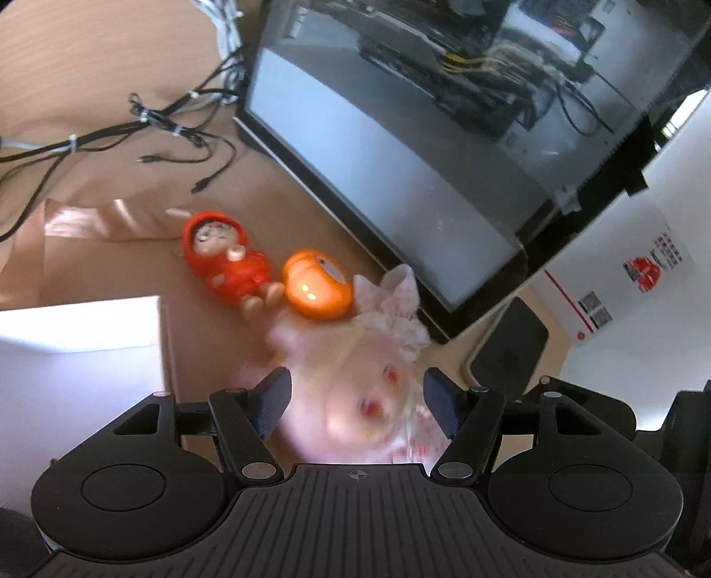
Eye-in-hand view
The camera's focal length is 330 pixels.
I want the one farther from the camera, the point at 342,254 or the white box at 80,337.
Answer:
The point at 342,254
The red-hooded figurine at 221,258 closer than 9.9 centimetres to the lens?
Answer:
No
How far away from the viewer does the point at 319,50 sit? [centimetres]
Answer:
30.9 centimetres
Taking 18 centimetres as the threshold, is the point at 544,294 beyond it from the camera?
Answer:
Yes
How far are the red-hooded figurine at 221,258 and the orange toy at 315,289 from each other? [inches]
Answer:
2.7 inches
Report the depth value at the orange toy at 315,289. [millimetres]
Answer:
232 millimetres
